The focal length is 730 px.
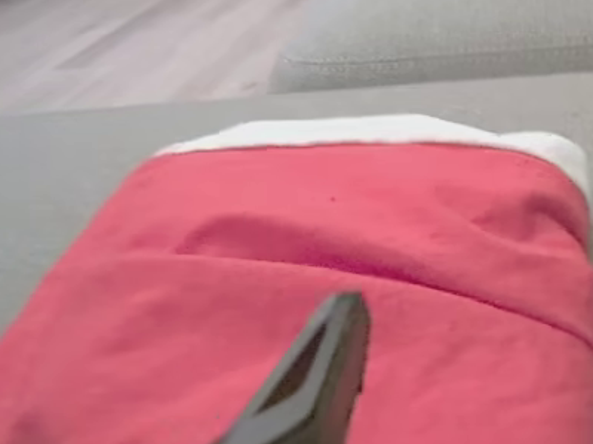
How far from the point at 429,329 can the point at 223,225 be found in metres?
0.065

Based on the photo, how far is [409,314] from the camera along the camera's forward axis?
0.539 feet

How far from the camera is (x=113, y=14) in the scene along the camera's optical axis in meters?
2.289

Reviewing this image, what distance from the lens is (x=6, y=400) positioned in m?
0.202

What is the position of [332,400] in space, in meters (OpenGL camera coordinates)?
(0.004, -0.022, -0.090)

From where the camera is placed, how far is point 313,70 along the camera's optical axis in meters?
0.604

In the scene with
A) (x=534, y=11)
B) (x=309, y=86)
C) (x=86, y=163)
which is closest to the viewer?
(x=86, y=163)

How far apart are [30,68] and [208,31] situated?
1.387 ft

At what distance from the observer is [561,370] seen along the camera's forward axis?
0.153 metres

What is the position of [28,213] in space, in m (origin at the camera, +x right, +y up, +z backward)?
(-0.110, 0.003, -0.354)

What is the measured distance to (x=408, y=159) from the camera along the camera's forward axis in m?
0.212

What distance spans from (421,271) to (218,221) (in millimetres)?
58

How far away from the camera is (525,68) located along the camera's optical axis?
533 millimetres

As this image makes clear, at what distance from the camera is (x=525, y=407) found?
0.473ft

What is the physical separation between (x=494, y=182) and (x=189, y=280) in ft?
0.268

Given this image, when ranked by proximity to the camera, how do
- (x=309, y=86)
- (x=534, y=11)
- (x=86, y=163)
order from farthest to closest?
(x=309, y=86), (x=534, y=11), (x=86, y=163)

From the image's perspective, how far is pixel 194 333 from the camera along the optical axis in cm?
18.0

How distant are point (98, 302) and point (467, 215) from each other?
3.75 inches

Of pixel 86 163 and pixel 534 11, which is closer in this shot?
pixel 86 163

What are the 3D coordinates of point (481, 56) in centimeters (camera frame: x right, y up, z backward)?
(13.7, 12.6, -54.3)

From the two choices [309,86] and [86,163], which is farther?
[309,86]

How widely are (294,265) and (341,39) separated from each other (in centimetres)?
45.4
